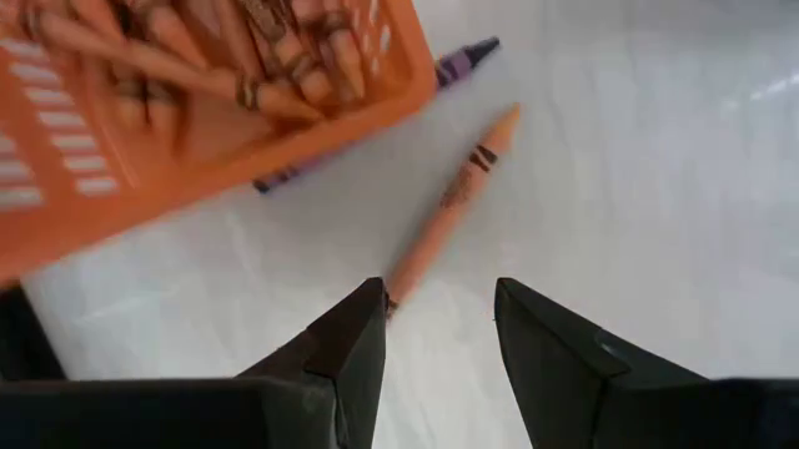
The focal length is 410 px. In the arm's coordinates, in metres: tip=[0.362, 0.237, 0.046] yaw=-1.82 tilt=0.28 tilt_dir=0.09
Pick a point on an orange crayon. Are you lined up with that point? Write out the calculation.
Orange crayon: at (452, 206)
Where the gripper would land: (441, 273)
Gap right in the picture ≈ 0.003 m
Gap up in the picture ≈ 0.024 m
Picture right, in the arm's axes = (cos(yaw), sin(yaw)) = (cos(-1.82), sin(-1.82)) = (-0.247, -0.969)
Picture up, in the arm's axes = (-sin(yaw), cos(yaw)) = (0.969, -0.247)
Move = gap right × picture right + gap up × picture up = 0.003 × (-0.247, -0.969) + 0.024 × (0.969, -0.247) = (0.023, -0.009) m
Goal = tip + move = (0.362, 0.237) + (0.023, -0.009) = (0.385, 0.228) m
Length of the move = √(0.023² + (-0.009)²) = 0.025 m
Lined up (within 0.02 m)? 0.025 ≥ 0.02, so no
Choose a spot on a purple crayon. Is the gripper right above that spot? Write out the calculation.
Purple crayon: at (465, 60)
Where the gripper would land: (441, 273)
Gap right in the picture ≈ 0.008 m
Gap up in the picture ≈ 0.071 m
Picture right, in the arm's axes = (cos(yaw), sin(yaw)) = (cos(-1.82), sin(-1.82)) = (-0.247, -0.969)
Picture up, in the arm's axes = (-sin(yaw), cos(yaw)) = (0.969, -0.247)
Move = gap right × picture right + gap up × picture up = 0.008 × (-0.247, -0.969) + 0.071 × (0.969, -0.247) = (0.067, -0.025) m
Goal = tip + move = (0.362, 0.237) + (0.067, -0.025) = (0.429, 0.212) m
Length of the move = √(0.067² + (-0.025)²) = 0.072 m
Lined up (within 0.02 m)? 0.072 ≥ 0.02, so no
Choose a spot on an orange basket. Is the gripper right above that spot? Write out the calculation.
Orange basket: at (150, 112)
Where the gripper would land: (441, 273)
Gap right in the picture ≈ -0.093 m
Gap up in the picture ≈ 0.055 m
Picture right, in the arm's axes = (cos(yaw), sin(yaw)) = (cos(-1.82), sin(-1.82)) = (-0.247, -0.969)
Picture up, in the arm's axes = (-sin(yaw), cos(yaw)) = (0.969, -0.247)
Move = gap right × picture right + gap up × picture up = -0.093 × (-0.247, -0.969) + 0.055 × (0.969, -0.247) = (0.076, 0.077) m
Goal = tip + move = (0.362, 0.237) + (0.076, 0.077) = (0.438, 0.314) m
Length of the move = √(0.076² + 0.077²) = 0.108 m
Lined up (within 0.02 m)? 0.108 ≥ 0.02, so no
